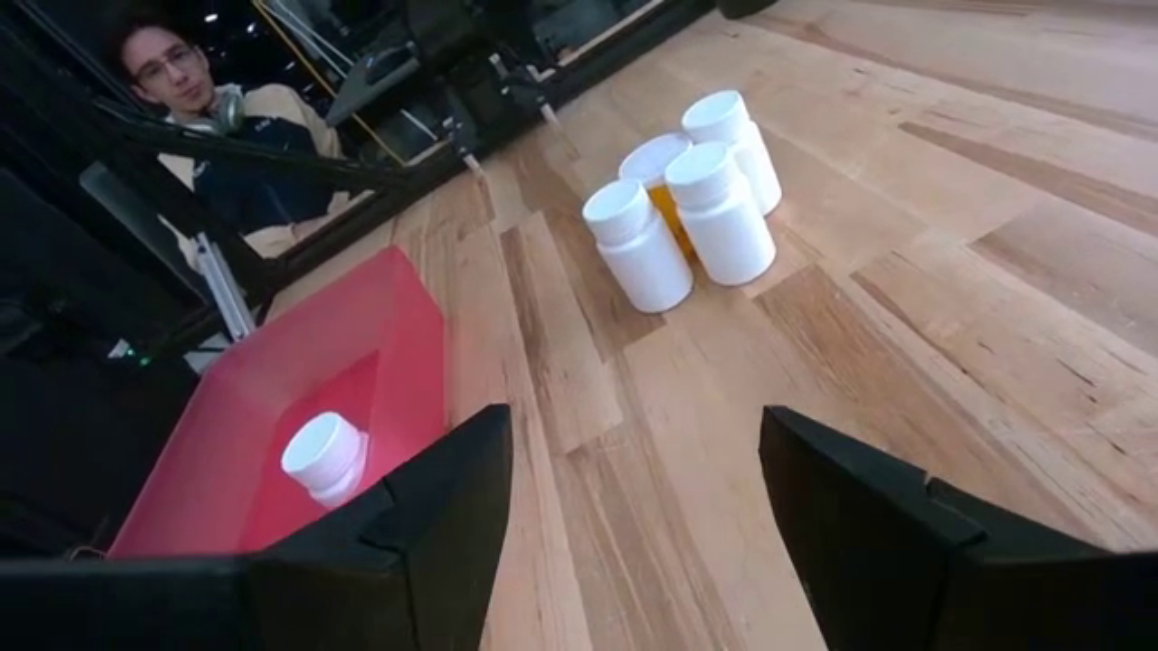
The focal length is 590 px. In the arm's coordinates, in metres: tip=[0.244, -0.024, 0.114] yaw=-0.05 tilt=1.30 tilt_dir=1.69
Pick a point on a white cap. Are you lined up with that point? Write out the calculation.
White cap: pixel (717, 116)
Spot straight below the gripper: below the image
Error right in the image ≈ 0.034 m
Error up in the image ≈ 0.251 m
Image right, in the arm's axes = (cos(yaw), sin(yaw)) = (cos(-0.05), sin(-0.05)) = (0.999, -0.050)
Image up, in the arm's axes = (-sin(yaw), cos(yaw)) = (0.050, 0.999)
Move = error right * image right + error up * image up = 0.034 * (0.999, -0.050) + 0.251 * (0.050, 0.999) = (0.047, 0.249) m
Target = tip + move = (0.244, -0.024) + (0.047, 0.249) = (0.291, 0.225) m
Distance to move = sqrt(0.047^2 + 0.249^2) = 0.253 m
Lined up (within 0.02 m)? 0.253 >= 0.02, so no
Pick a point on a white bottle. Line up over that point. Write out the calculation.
White bottle: pixel (641, 254)
Spot straight below the gripper: below the image
Error right in the image ≈ -0.030 m
Error up in the image ≈ 0.201 m
Image right, in the arm's axes = (cos(yaw), sin(yaw)) = (cos(-0.05), sin(-0.05)) = (0.999, -0.050)
Image up, in the arm's axes = (-sin(yaw), cos(yaw)) = (0.050, 0.999)
Move = error right * image right + error up * image up = -0.030 * (0.999, -0.050) + 0.201 * (0.050, 0.999) = (-0.020, 0.202) m
Target = tip + move = (0.244, -0.024) + (-0.020, 0.202) = (0.224, 0.178) m
Distance to move = sqrt((-0.020)^2 + 0.202^2) = 0.203 m
Already lined up (within 0.02 m)? 0.203 >= 0.02, so no
